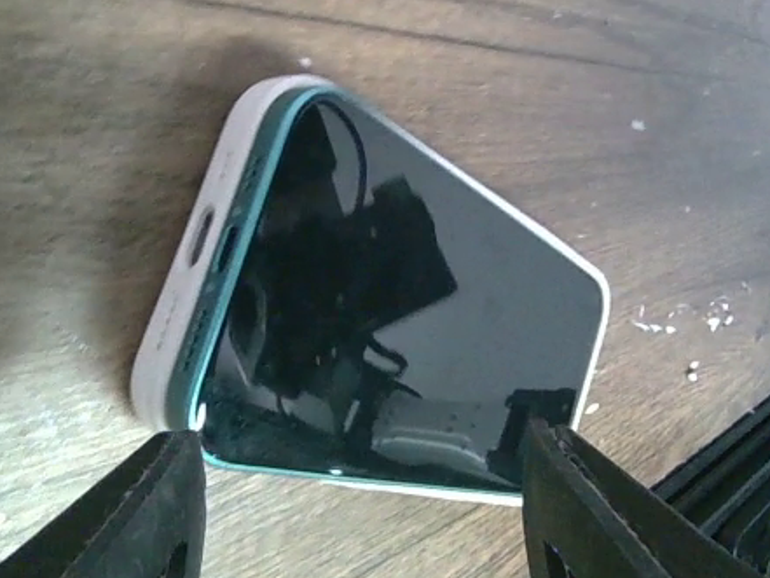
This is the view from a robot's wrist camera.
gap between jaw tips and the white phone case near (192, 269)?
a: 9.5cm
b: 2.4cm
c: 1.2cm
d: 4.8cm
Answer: d
